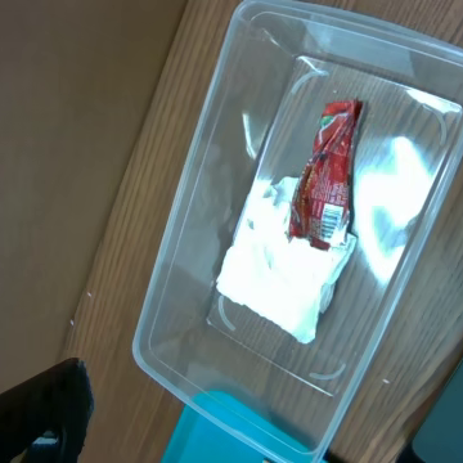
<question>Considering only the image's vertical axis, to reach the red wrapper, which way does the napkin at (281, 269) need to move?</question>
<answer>Up.</answer>
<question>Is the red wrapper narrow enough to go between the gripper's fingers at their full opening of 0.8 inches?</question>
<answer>No.</answer>
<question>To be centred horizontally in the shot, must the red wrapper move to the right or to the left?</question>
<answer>Left.</answer>
